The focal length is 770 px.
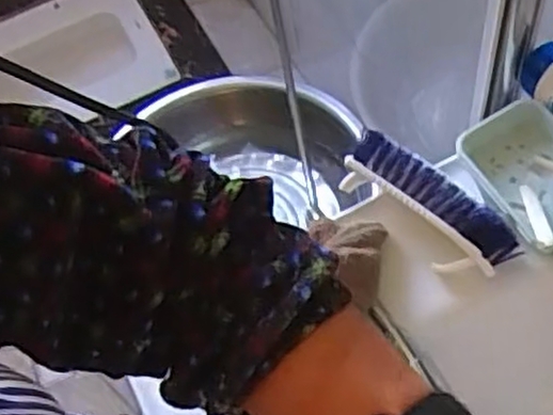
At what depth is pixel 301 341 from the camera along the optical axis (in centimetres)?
29.9

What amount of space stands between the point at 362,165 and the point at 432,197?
0.200 ft

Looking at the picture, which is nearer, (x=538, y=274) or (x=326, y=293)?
(x=326, y=293)

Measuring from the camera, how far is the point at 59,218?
265mm

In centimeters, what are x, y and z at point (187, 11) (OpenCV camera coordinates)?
(-21.3, -47.3, 188.3)

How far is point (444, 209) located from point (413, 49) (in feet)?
3.74

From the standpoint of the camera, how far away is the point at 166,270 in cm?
29.4

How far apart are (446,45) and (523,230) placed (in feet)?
3.60

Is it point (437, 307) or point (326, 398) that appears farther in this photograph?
point (437, 307)

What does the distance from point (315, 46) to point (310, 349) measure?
154.0cm

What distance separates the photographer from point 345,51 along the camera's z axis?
5.823ft

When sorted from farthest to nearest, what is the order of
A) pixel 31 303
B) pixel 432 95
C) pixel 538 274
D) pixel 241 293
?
pixel 432 95
pixel 538 274
pixel 241 293
pixel 31 303

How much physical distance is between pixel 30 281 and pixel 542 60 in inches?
19.91

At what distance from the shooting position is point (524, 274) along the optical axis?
58.5cm

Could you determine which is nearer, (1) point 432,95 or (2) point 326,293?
(2) point 326,293

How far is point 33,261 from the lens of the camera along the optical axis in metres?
0.26

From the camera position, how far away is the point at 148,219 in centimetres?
28.1

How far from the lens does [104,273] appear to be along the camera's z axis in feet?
0.95

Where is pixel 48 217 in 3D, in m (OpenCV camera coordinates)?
(-0.075, 0.003, 0.263)

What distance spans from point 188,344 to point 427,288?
0.32m

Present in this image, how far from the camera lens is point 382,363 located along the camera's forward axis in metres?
0.29

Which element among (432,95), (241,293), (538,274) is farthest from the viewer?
(432,95)

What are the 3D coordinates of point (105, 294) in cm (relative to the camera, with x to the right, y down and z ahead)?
(-6.4, 3.3, 29.6)
